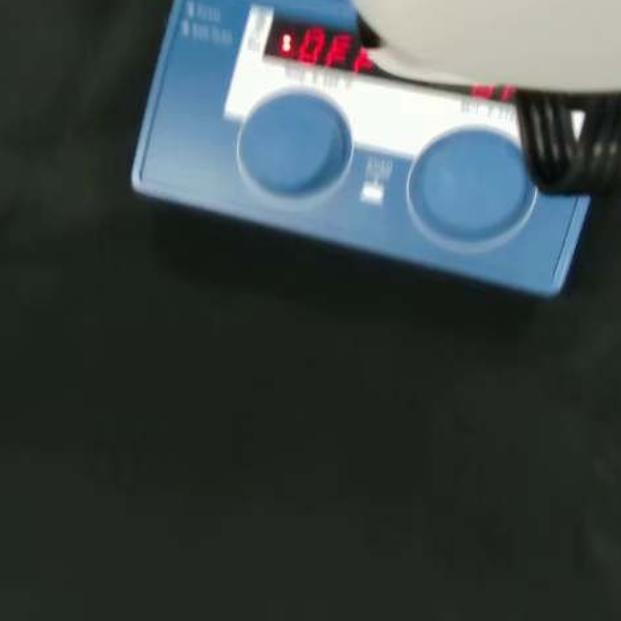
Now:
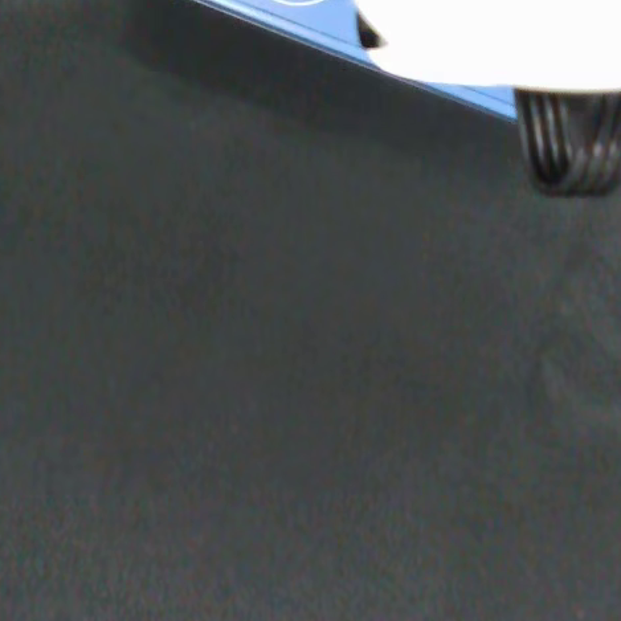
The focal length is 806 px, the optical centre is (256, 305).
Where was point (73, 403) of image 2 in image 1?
[115, 602]
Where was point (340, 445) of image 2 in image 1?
out of view
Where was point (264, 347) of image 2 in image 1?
[298, 531]
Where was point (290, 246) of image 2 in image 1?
[316, 426]
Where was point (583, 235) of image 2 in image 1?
[609, 391]
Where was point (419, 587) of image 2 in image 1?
out of view
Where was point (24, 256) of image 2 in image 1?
[65, 457]
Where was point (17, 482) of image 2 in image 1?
out of view
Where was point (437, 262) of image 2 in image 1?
[464, 430]
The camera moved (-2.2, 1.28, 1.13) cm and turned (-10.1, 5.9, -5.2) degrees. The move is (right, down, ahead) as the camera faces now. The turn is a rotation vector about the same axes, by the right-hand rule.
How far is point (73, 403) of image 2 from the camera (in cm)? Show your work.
In image 1: (115, 602)
Lens distortion: small
Without the rotation = (115, 602) rotated by (10.1, -5.9, 5.2) degrees = (16, 437)
Shift in x = 16 − 73 = -57 px
Pixels from centre = 16 − 256 = -240 px
Depth = (focal length × move right − pixels from centre × move ahead) / shift = (806 × (-2.2) − (-240) × 1.13) / (-57) = (-1773.2 − (-271.2)) / (-57) = -1502 / (-57) = 26.4 cm
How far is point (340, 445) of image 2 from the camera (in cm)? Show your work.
In image 1: out of view, so can't triangulate
Depth ≈ 27.0 cm
